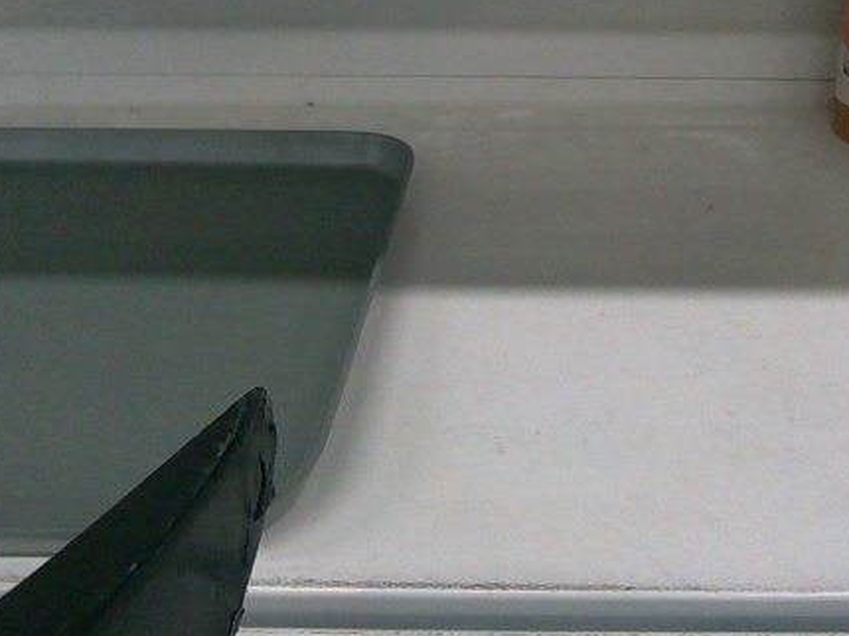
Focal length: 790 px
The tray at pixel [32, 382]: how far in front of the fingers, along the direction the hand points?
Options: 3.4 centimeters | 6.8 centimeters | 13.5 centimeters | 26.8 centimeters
13.5 centimeters
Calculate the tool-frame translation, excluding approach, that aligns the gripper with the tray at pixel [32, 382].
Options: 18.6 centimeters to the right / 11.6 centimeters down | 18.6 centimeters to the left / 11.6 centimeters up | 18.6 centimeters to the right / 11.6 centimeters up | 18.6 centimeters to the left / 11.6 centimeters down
18.6 centimeters to the left / 11.6 centimeters down
